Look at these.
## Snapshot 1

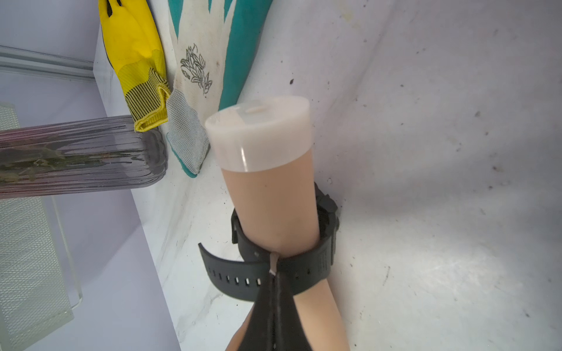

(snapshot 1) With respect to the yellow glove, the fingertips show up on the right side of the frame.
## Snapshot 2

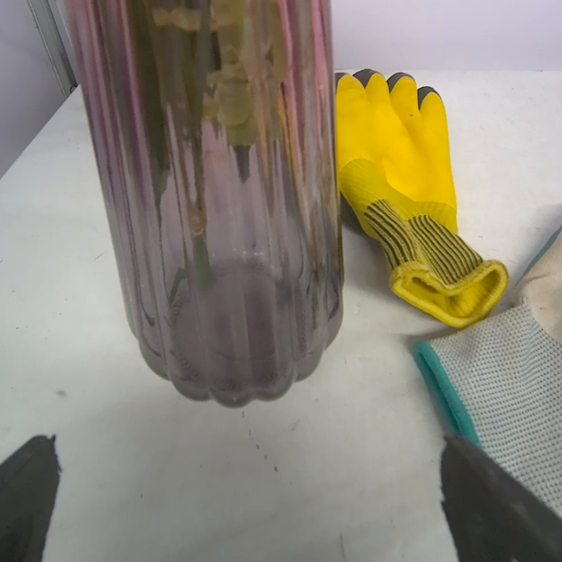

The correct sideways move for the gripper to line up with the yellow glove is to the right.
